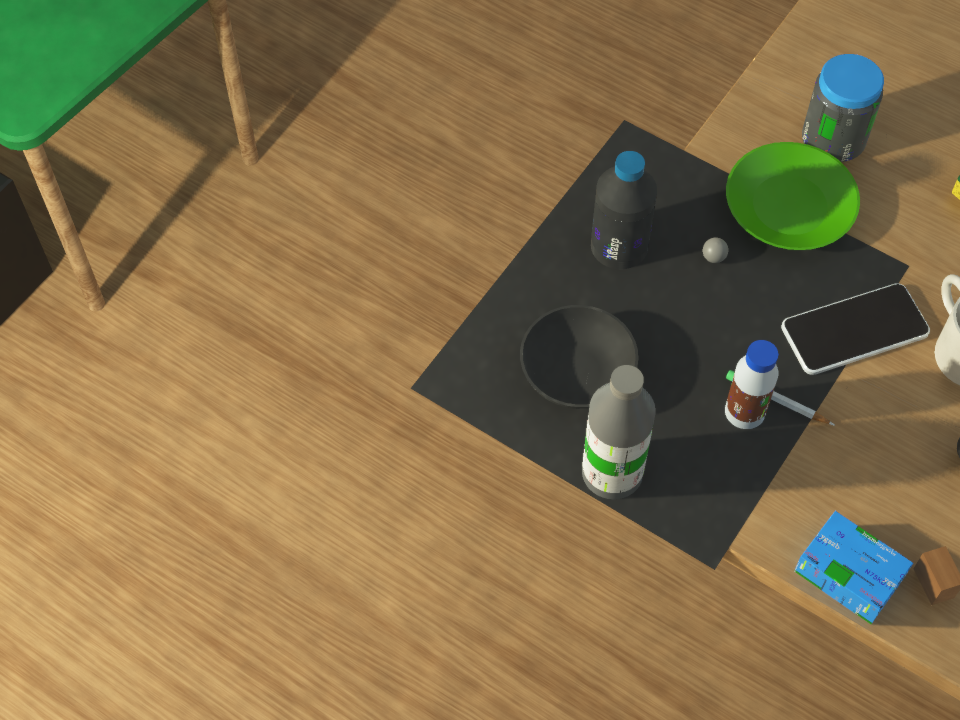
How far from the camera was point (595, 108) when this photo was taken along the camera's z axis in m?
2.772

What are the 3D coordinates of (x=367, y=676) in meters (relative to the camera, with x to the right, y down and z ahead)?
(-0.163, 0.459, 2.246)

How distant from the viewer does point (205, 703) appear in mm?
2227

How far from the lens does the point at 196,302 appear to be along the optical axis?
2569mm

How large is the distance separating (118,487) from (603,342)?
1.043 m

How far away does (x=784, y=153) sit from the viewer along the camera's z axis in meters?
1.766

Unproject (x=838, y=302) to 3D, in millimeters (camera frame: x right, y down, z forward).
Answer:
(388, -62, 1675)

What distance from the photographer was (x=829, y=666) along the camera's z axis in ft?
7.385

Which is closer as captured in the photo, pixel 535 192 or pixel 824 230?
pixel 824 230

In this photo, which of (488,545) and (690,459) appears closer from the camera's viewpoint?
(690,459)

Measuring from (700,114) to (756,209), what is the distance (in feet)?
3.480

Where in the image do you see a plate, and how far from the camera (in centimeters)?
(793, 195), 175.2 centimeters

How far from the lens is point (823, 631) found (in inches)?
89.68

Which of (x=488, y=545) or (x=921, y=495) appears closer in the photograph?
(x=921, y=495)

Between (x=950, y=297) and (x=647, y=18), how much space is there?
4.473ft

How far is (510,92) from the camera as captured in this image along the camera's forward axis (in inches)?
109.91

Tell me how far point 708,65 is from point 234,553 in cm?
123.9

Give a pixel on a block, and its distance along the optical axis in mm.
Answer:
(938,575), 1484 mm

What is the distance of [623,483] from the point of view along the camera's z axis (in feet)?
5.043
